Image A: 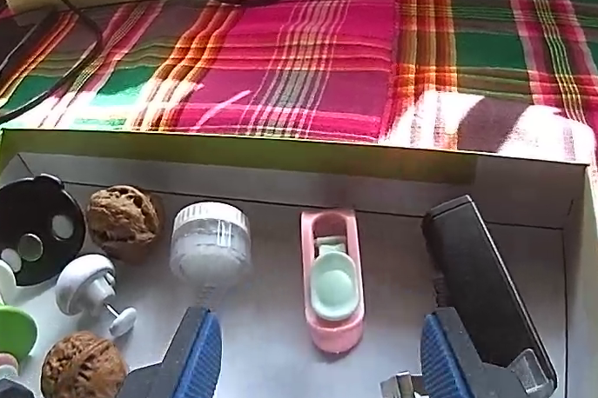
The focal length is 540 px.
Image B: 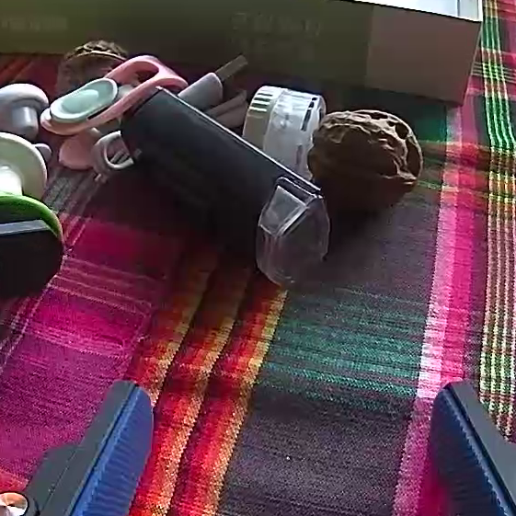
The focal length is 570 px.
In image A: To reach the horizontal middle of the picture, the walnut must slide right.
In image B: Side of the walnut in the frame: right.
